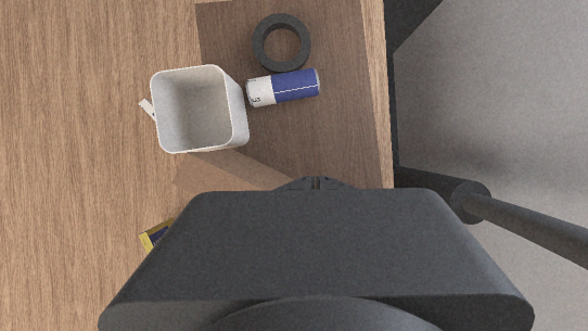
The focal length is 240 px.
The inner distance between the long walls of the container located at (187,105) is 11 cm.
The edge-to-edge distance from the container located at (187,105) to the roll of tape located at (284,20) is 6 cm.
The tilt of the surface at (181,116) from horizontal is 90°.
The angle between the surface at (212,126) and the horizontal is 0°.
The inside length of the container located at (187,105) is 13 cm.
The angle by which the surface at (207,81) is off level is 88°.
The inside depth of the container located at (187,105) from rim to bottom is 11 cm.
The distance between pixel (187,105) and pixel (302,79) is 24 cm.
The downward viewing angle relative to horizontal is 85°.
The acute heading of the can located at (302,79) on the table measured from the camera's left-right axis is 11°.
